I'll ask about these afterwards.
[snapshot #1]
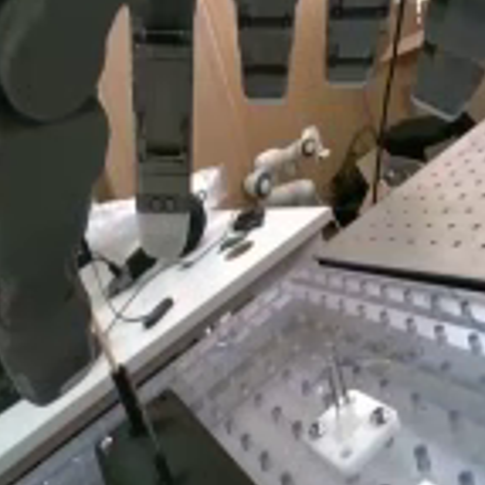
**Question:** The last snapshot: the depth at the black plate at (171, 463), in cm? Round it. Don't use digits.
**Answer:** thirty centimetres

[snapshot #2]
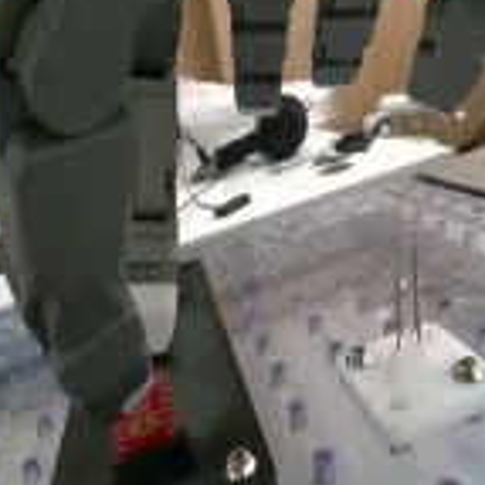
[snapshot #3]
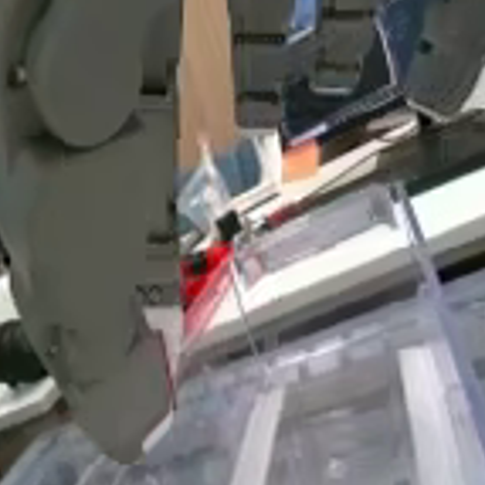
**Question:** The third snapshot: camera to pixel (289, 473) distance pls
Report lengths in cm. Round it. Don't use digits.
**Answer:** nineteen centimetres

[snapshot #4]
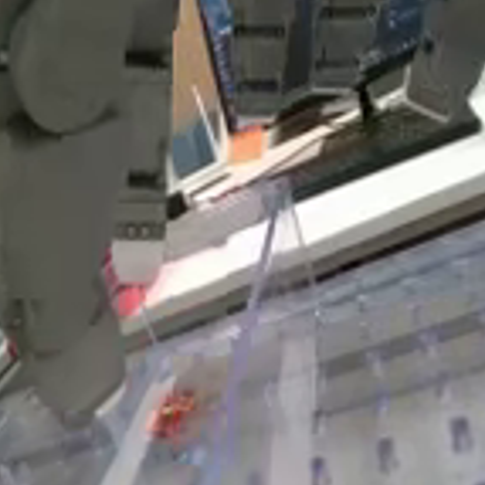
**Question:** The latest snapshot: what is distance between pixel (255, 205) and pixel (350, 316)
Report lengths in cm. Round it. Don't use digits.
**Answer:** seven centimetres

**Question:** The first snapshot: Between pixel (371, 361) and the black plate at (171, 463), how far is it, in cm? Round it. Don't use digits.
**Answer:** fourteen centimetres

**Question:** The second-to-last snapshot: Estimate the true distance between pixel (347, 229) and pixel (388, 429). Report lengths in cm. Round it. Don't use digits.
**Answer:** nine centimetres

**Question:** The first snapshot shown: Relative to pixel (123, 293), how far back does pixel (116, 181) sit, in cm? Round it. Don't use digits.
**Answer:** one hundred fifty-three centimetres

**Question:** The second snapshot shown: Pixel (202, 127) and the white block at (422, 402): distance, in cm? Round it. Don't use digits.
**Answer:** ninety-four centimetres

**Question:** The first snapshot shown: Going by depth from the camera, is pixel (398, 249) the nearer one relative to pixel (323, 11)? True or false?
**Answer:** true

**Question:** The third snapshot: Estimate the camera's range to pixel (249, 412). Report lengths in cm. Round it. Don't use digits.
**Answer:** twenty-five centimetres

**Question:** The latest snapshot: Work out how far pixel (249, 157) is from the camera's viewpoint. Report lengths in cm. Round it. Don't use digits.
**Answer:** ninety-two centimetres

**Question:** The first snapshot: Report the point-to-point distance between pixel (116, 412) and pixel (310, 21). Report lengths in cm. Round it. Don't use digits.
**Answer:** three hundred twelve centimetres

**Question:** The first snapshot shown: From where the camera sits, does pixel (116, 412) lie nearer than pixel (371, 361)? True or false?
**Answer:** false

